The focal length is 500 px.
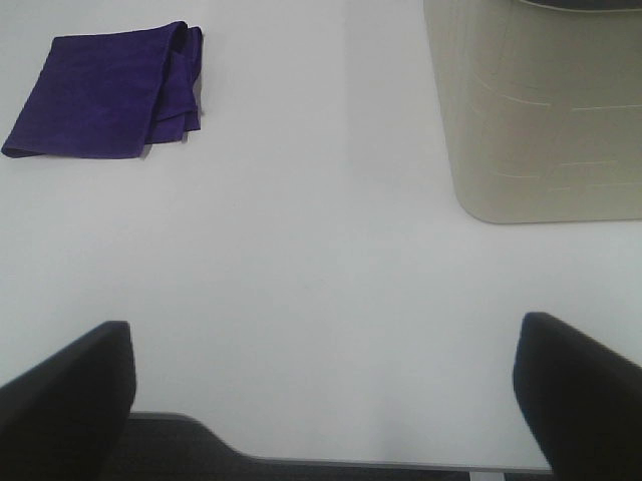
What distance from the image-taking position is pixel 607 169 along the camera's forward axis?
1.028 feet

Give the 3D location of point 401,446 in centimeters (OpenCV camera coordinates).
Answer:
(4.8, 13.5, 30.4)

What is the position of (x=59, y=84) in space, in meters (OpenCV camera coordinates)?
(-0.265, -0.141, 0.515)

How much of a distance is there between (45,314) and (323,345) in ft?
0.696

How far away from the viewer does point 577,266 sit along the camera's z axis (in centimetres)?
35.6

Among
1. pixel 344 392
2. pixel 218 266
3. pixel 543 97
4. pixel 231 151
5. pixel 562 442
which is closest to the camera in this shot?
pixel 562 442

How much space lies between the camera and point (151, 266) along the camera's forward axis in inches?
15.54

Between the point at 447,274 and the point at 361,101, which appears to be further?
the point at 361,101

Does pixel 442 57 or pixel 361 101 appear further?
pixel 361 101

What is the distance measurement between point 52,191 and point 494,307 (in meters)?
0.379

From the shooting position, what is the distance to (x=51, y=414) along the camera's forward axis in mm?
86

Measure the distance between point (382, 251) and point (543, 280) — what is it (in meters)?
0.113

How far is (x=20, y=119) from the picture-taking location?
19.18 inches

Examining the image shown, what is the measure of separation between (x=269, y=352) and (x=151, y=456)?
0.094 meters

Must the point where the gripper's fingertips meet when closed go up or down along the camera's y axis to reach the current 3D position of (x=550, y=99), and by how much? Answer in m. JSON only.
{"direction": "up", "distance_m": 0.096}

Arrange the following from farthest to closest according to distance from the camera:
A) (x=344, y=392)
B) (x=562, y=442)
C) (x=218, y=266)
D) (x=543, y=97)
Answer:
(x=218, y=266), (x=344, y=392), (x=543, y=97), (x=562, y=442)

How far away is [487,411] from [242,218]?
0.747ft

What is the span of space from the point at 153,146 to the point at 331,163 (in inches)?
6.61

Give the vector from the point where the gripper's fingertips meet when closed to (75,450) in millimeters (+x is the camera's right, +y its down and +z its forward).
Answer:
(-46, 11, -26)

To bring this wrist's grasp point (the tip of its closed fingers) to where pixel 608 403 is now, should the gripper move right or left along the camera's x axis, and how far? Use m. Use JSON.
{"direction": "right", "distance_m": 0.049}

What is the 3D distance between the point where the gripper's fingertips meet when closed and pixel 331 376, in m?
0.223

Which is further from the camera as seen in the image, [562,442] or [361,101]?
[361,101]

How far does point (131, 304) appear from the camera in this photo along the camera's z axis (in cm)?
37.8

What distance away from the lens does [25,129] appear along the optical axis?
47.9 centimetres

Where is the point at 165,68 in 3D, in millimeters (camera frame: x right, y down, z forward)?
(-156, -155, 505)

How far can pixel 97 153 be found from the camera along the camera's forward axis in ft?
1.510

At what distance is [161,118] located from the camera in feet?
1.560
